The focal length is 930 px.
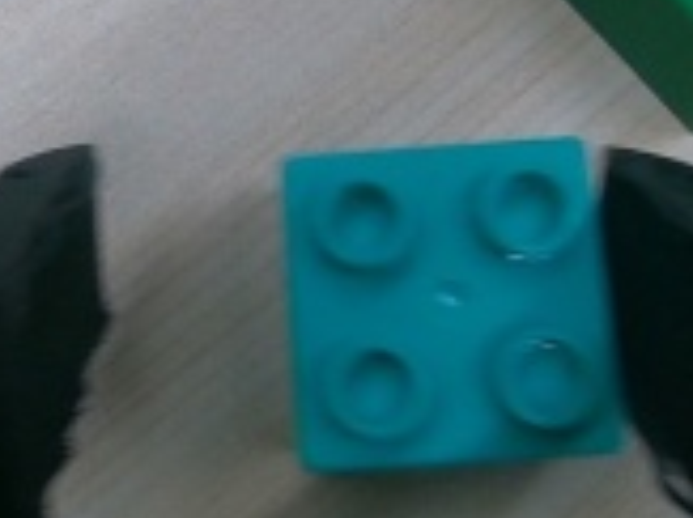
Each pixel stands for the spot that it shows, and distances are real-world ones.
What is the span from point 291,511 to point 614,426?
0.137 feet

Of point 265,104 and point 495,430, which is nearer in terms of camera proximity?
point 495,430

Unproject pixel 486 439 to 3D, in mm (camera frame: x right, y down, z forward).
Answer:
(14, 18, 95)

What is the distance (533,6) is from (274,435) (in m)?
0.06

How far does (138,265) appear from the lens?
11.2cm

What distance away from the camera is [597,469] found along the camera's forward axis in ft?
0.36

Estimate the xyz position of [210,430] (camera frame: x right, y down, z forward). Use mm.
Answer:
(-16, 20, 110)

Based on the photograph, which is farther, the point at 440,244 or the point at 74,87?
the point at 74,87

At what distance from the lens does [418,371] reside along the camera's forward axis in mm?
93

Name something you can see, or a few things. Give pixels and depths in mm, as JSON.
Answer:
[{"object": "teal brick", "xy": [448, 303], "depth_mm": 96}]

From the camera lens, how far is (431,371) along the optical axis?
0.312 ft

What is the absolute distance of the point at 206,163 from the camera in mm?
114

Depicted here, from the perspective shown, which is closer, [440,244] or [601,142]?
[440,244]

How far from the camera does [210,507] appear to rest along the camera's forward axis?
109 mm

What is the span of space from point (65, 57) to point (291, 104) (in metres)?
0.03

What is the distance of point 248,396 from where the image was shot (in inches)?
4.37

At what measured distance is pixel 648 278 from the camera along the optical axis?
0.278 ft

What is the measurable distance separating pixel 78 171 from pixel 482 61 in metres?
0.05
